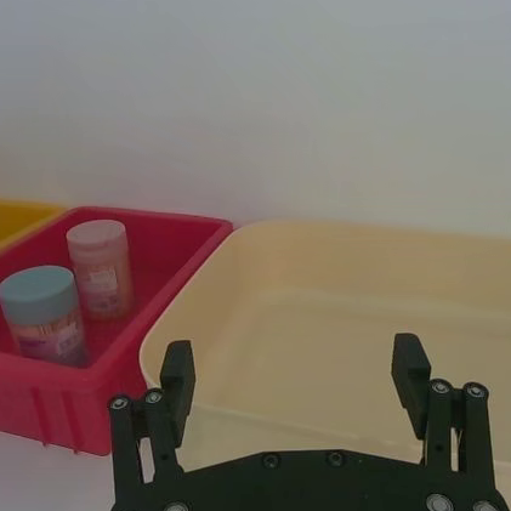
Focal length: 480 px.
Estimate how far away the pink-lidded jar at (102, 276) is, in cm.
43.2
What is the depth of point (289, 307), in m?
0.449
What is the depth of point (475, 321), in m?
0.424
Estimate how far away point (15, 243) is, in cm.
42.2
